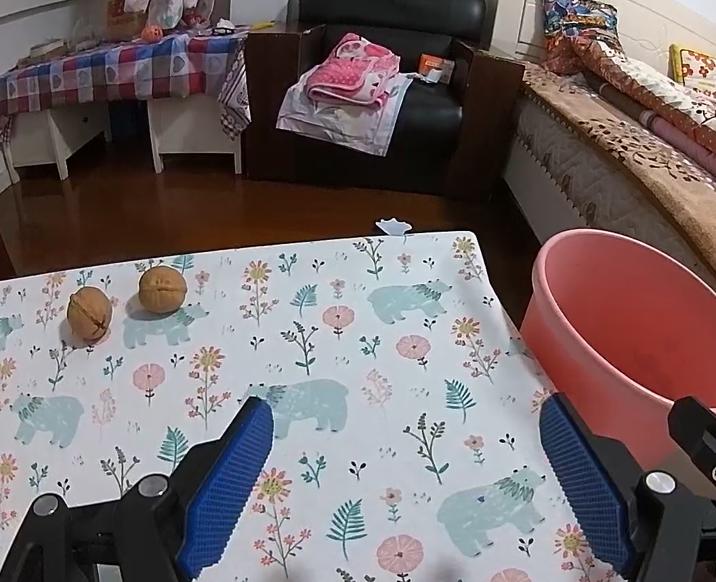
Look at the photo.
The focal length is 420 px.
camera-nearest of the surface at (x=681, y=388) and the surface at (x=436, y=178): surface at (x=681, y=388)
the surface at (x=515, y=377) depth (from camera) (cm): 26
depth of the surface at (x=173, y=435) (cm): 22
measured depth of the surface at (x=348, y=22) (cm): 148
